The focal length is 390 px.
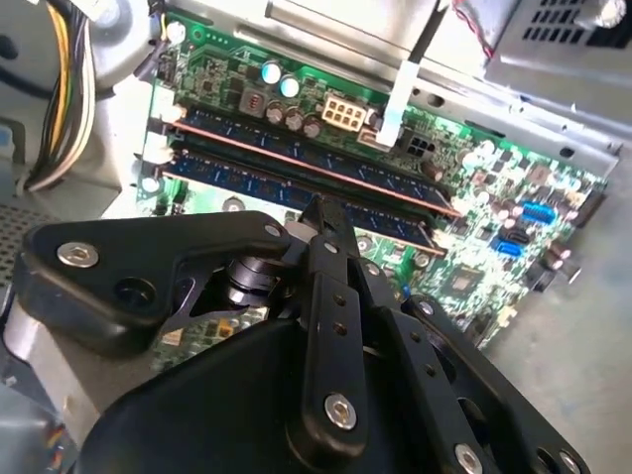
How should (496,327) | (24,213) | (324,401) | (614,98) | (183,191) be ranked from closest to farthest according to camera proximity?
(324,401) → (614,98) → (24,213) → (183,191) → (496,327)

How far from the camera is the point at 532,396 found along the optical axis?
0.236 meters

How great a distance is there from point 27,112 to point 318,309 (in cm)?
18.8

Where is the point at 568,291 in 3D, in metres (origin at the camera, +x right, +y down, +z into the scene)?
(0.148, 0.032, 0.229)

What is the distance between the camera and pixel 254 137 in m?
0.172

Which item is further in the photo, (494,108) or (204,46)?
(494,108)

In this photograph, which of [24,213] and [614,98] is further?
[24,213]

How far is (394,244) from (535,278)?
9.2 centimetres

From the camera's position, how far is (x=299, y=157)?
17.1 centimetres

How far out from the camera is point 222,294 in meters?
0.105

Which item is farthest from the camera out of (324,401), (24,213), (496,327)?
(496,327)

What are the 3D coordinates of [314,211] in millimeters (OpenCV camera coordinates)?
(-1, -9, 145)

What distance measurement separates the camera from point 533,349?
0.797ft

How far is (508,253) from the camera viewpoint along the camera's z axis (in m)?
0.229

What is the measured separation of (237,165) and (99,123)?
7.3cm

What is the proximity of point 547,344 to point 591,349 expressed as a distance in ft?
0.092

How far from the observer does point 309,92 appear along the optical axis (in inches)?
7.10

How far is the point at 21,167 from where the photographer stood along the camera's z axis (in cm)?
19.5

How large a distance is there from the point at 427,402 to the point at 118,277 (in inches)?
2.37

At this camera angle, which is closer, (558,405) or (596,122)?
(596,122)

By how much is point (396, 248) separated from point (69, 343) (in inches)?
7.37

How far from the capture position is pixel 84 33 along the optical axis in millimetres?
166

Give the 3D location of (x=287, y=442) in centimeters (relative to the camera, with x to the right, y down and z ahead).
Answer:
(-0.4, 3.2, 6.1)
